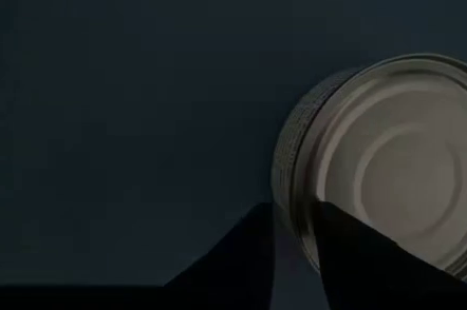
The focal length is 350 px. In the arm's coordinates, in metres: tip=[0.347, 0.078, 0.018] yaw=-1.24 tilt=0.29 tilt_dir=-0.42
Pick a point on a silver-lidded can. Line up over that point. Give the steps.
Silver-lidded can: pixel (398, 146)
Where the gripper would land: (294, 216)
Error right in the picture: about 0.034 m
Error up in the picture: about 0.021 m
Picture right, in the arm's axes = (cos(yaw), sin(yaw)) = (cos(-1.24), sin(-1.24)) = (0.325, -0.946)
Picture up, in the arm's axes = (-sin(yaw), cos(yaw)) = (0.946, 0.325)
Move = error right * picture right + error up * picture up = 0.034 * (0.325, -0.946) + 0.021 * (0.946, 0.325) = (0.031, -0.025) m
Target = tip + move = (0.347, 0.078) + (0.031, -0.025) = (0.378, 0.053) m
Length of the move = sqrt(0.031^2 + (-0.025)^2) = 0.040 m
Already lined up (within 0.02 m)? 0.040 >= 0.02, so no
